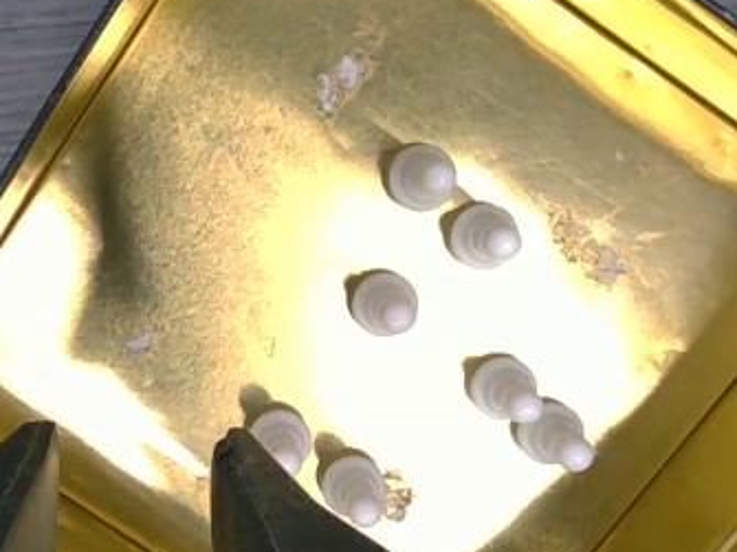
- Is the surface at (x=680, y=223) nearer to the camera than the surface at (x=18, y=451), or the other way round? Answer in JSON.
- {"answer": "surface at (x=18, y=451)"}
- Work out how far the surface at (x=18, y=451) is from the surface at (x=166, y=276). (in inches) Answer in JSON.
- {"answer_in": 4.7}
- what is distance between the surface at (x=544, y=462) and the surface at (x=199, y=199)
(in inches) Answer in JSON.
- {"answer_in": 4.2}
